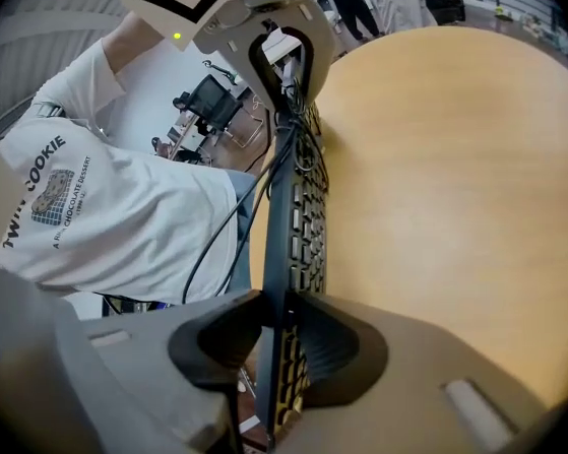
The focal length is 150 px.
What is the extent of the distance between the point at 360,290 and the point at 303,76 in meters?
0.25

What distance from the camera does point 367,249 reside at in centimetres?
18.2

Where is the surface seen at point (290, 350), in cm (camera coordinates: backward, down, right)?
(-10.5, 9.8, 0.5)

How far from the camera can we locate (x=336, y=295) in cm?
19.0

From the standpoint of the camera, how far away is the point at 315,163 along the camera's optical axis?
0.15 metres

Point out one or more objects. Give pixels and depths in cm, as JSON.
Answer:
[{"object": "keyboard", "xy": [301, 221], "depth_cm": 12.3}]

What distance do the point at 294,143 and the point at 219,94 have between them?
2054 mm

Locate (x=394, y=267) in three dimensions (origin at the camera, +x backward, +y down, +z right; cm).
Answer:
(-15.8, 5.0, 13.0)

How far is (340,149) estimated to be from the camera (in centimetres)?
23.4

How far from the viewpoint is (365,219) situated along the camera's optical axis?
191 millimetres

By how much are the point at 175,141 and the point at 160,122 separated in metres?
0.76

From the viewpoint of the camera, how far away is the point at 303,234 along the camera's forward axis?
128 mm

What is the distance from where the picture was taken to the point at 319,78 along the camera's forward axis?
11.4cm

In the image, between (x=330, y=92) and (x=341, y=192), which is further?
(x=330, y=92)

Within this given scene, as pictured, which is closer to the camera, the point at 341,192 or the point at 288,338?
the point at 288,338

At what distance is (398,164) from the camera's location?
0.17 meters

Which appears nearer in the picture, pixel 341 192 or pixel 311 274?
pixel 311 274
